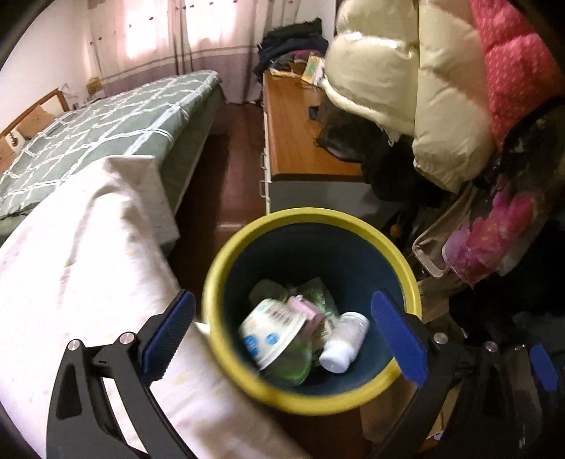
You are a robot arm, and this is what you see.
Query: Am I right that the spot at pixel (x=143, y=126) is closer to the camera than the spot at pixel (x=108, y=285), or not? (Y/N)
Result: N
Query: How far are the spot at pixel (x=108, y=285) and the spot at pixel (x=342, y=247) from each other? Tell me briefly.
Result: Straight line: 0.281 metres.
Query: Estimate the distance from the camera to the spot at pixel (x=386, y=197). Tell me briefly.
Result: 0.368 metres from the camera.
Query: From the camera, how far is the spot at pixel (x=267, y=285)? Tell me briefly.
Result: Depth: 0.317 metres.
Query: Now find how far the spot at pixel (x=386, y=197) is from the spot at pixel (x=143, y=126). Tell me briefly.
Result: That's roughly 0.958 metres.
